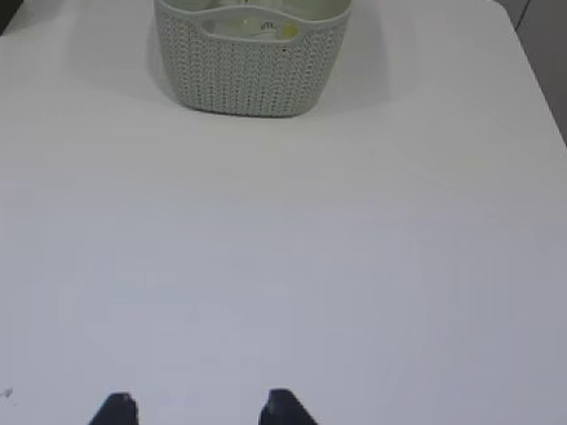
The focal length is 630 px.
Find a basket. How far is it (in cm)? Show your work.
Pixel: (222, 70)
Endpoints: (162, 54), (336, 54)
Span in the image = 336 - 162 = 174 px
Actual span ≈ 13.3 cm
Depth = focal length * actual span / span in the image = 630 * 13.3 / 174 = 48.2 cm
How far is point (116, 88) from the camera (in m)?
0.55
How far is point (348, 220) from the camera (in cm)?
45.5
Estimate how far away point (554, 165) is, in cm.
49.6
